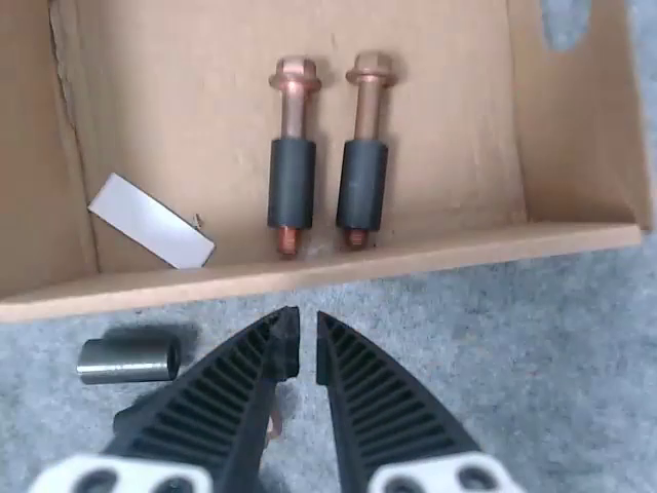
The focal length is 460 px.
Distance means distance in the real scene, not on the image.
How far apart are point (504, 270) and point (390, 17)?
118 millimetres

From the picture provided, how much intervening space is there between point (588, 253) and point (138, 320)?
19.5cm

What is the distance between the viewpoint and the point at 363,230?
18.7 cm

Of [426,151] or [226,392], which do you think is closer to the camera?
[226,392]

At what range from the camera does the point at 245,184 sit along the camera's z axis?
0.193 m

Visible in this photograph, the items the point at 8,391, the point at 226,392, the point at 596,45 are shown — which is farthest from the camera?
the point at 8,391

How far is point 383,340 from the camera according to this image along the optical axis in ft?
0.657

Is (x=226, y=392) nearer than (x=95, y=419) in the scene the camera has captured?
Yes

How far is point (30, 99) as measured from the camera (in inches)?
6.31

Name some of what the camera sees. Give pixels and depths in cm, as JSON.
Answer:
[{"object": "box", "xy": [307, 275], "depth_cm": 12.9}, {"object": "white slip", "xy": [151, 221], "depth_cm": 19.0}]

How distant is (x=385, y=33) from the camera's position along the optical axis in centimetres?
19.5

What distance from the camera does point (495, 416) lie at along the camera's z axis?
0.666 ft

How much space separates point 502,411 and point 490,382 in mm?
14

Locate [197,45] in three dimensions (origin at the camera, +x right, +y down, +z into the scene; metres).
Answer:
(-0.058, -0.083, 0.191)

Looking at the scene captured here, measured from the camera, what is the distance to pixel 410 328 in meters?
0.200

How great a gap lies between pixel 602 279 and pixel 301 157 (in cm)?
14.1

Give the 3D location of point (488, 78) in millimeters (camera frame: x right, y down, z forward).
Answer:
(64, -72, 199)

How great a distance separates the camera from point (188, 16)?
0.191 metres
